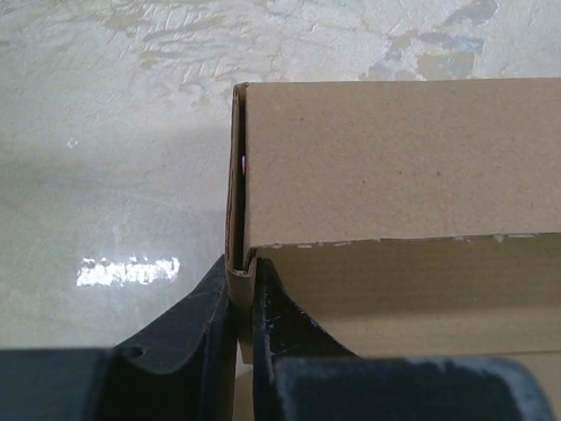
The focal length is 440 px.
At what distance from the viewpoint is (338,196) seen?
9.1cm

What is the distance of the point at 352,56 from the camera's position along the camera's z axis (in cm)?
21.3

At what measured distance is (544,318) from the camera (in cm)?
17.7

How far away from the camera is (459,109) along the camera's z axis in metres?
0.105

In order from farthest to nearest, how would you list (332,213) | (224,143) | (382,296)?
(224,143) → (382,296) → (332,213)

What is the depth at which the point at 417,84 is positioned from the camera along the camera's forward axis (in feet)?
0.361

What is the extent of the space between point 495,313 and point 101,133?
18.5 cm

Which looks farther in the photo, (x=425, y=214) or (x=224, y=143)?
(x=224, y=143)

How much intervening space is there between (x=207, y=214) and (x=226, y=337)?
104 mm

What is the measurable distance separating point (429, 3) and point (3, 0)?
21.6cm

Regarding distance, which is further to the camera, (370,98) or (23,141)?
(23,141)

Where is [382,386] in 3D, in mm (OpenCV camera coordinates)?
(7, 13, 33)

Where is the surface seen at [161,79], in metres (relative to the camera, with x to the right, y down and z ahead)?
(-0.057, -0.062, 0.206)

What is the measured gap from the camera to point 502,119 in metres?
0.103

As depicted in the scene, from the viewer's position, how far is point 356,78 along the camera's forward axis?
0.210 metres

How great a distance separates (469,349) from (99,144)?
0.180 meters

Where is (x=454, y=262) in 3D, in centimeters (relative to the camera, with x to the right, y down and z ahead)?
(6.9, 2.1, 17.4)

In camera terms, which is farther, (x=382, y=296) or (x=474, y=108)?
(x=382, y=296)

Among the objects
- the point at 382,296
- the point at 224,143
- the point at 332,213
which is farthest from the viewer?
the point at 224,143

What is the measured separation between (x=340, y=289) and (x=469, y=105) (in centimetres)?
9.0

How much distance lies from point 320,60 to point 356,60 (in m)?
0.018

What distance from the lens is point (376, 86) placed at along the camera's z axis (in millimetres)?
110

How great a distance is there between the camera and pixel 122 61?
0.207m
